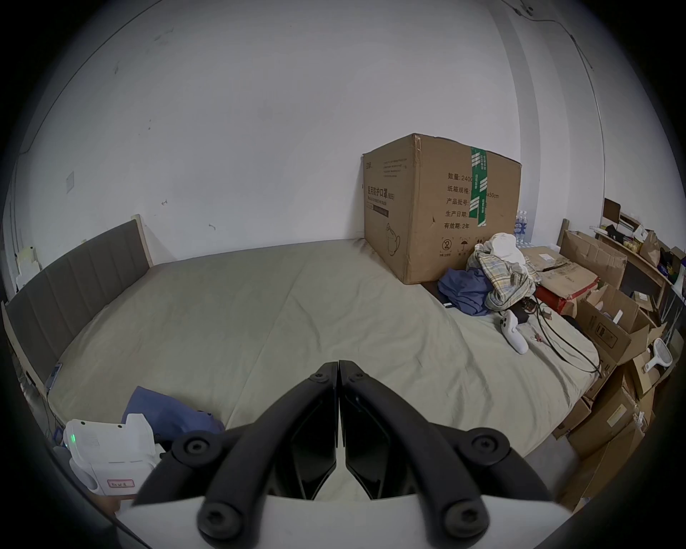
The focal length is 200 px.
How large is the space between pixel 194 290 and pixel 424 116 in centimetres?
155.3

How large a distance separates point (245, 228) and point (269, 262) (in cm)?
37.2

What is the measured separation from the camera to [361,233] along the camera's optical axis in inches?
48.86

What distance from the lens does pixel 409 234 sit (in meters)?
0.63

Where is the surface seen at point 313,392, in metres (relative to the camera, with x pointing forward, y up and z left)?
(0.073, -0.047, 0.012)

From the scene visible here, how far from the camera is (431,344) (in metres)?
0.43

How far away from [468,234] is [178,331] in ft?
3.33

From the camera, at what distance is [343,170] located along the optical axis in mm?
1056

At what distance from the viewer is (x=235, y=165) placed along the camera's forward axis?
0.93 m

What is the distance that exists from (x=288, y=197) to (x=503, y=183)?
3.468 ft

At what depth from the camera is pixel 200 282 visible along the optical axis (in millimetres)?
747

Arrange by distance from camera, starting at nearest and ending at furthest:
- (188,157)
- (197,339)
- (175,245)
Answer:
(197,339), (188,157), (175,245)

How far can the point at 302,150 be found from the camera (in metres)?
0.97

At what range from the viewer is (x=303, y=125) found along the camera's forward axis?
0.90 m

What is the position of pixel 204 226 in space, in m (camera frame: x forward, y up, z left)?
(1.038, 0.300, 0.854)

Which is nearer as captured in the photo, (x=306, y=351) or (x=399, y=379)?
(x=399, y=379)

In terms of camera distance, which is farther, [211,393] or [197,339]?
[197,339]

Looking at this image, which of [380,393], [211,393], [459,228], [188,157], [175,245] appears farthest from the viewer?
[175,245]

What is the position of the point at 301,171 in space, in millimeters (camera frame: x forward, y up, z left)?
(1018, 578, 232)

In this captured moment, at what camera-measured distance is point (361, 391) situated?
74 millimetres

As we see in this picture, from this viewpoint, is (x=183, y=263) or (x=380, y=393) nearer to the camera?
(x=380, y=393)

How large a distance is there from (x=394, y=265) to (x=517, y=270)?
1.532 feet

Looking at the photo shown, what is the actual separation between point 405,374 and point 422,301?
284mm
